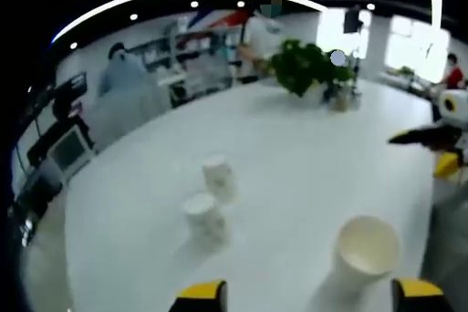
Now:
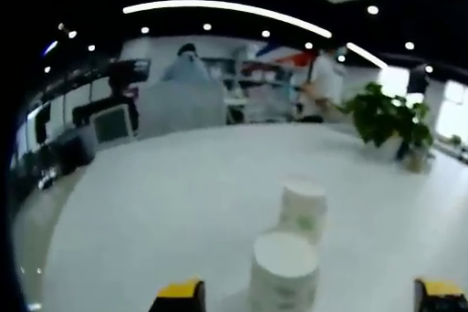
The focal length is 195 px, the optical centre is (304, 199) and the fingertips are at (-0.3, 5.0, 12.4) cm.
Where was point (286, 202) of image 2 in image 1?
[205, 174]
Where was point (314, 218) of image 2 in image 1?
[223, 178]
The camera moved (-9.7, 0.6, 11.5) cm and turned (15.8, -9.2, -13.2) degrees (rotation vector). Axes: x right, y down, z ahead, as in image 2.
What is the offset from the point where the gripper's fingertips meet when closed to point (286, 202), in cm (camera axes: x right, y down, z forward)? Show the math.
Match in image 1: (205, 174)
Lens distortion: too large to triangulate
Estimated depth ≈ 22.5 cm
Right of the camera = (x - centre x) · depth / focal length = (286 - 304) · 22.5 / 195 = -2.1 cm
Down from the camera = (y - centre y) · depth / focal length = (202 - 199) · 22.5 / 195 = 0.3 cm
From the fingertips = (right, down, depth) - fingertips = (-2.1, 0.3, 22.5) - (-0.3, 5.0, 12.4) = (-1.8, -4.7, 10.1) cm
Is that point where the fingertips would close? no
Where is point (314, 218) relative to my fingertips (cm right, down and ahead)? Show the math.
Match in image 1: (223, 178)
Lens distortion: too large to triangulate
Estimated depth ≈ 22.7 cm
Right of the camera = (x - centre x) · depth / focal length = (314 - 304) · 22.7 / 195 = 1.2 cm
Down from the camera = (y - centre y) · depth / focal length = (218 - 199) · 22.7 / 195 = 2.2 cm
From the fingertips = (right, down, depth) - fingertips = (1.2, 2.2, 22.7) - (-0.3, 5.0, 12.4) = (1.5, -2.8, 10.3) cm
Is that point where the fingertips would close? no
